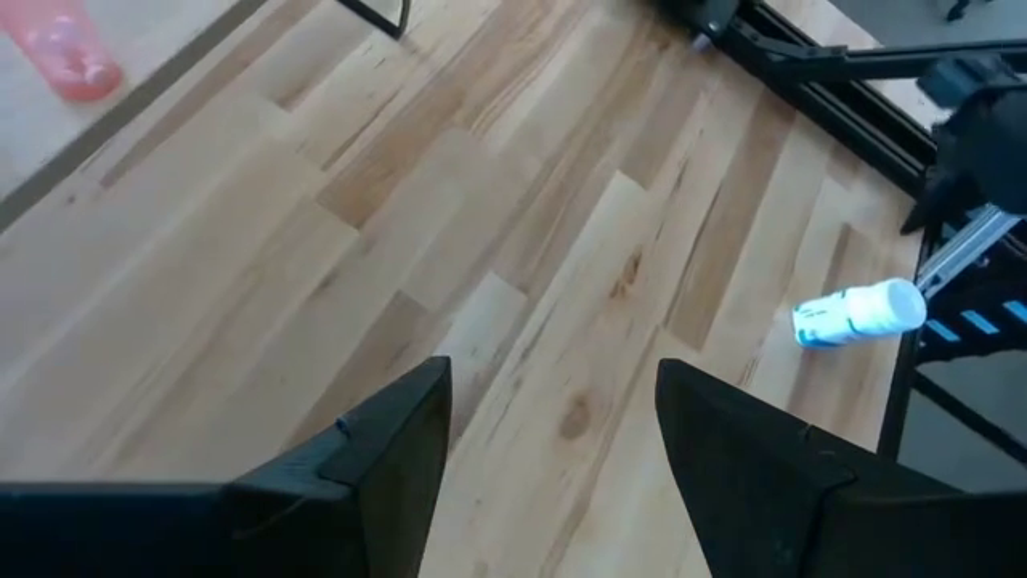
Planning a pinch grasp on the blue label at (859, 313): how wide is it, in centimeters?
4.0 centimeters
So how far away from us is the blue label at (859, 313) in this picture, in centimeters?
38.8 centimeters, roughly.
